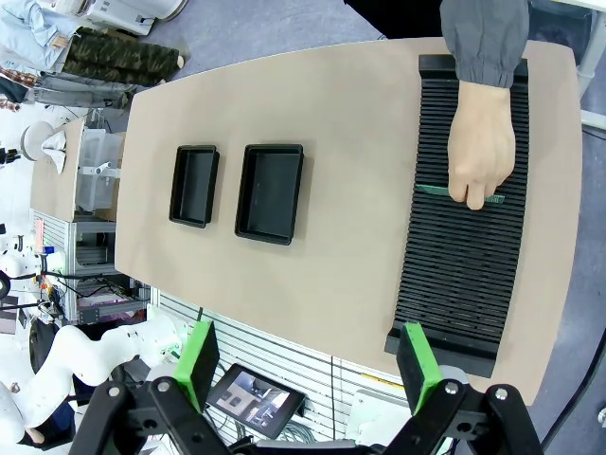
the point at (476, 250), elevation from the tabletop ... 1.9 centimeters
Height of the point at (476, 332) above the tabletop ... 2.0 centimeters
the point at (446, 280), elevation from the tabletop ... 2.1 centimeters
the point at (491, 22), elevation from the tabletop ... 20.6 centimeters
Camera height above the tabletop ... 54.8 centimeters
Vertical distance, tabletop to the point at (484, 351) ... 3.1 centimeters
